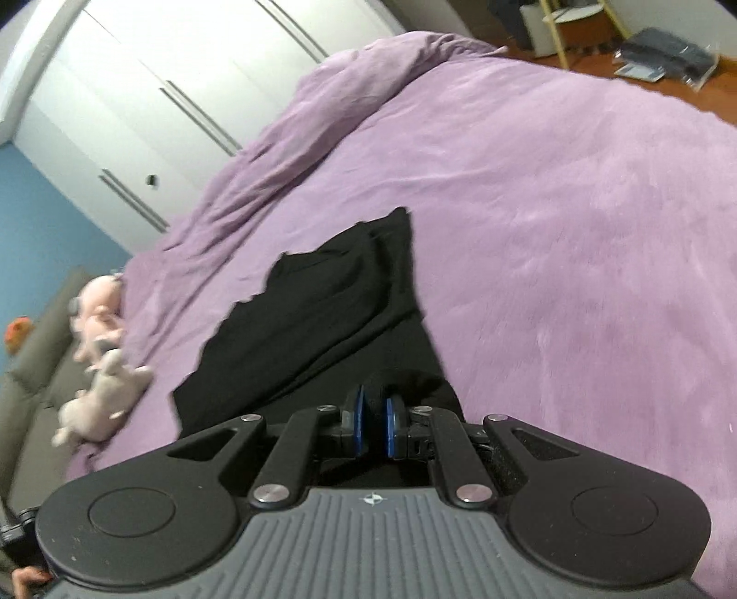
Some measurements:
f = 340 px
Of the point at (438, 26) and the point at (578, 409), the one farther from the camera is the point at (438, 26).
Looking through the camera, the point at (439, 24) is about 2561 mm away.
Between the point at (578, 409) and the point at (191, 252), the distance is 984 mm.
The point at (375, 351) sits 255 mm from the camera.
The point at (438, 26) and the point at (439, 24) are 35 mm apart.
